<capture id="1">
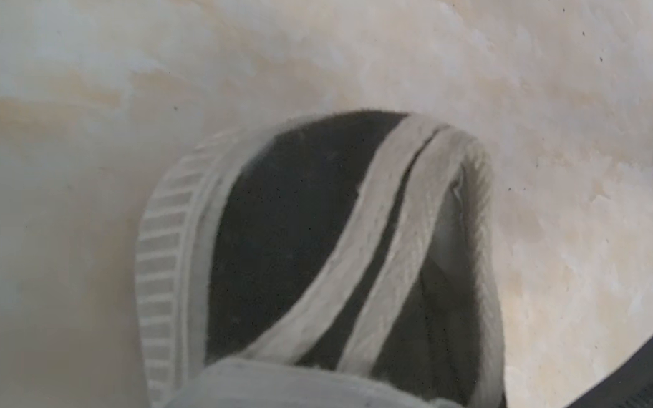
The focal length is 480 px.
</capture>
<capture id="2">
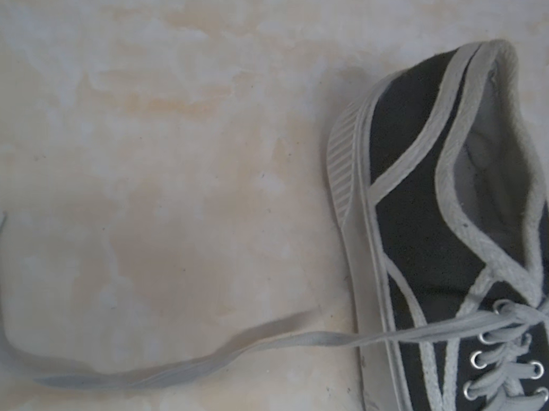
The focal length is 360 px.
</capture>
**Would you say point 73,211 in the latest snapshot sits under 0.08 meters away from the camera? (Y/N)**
N.

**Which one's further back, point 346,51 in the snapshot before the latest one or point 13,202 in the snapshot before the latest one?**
Point 346,51 in the snapshot before the latest one.

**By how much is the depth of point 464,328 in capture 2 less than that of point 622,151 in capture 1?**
0.142 meters.

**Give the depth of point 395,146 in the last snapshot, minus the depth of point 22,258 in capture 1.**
0.039 meters.

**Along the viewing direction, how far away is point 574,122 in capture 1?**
~0.263 meters.

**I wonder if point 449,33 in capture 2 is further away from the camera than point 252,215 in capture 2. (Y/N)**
Y.

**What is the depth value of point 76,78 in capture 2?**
~0.186 meters.

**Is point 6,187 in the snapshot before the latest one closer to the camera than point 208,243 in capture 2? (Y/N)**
Y.

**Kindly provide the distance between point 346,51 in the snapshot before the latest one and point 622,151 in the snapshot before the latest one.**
~0.217 meters.

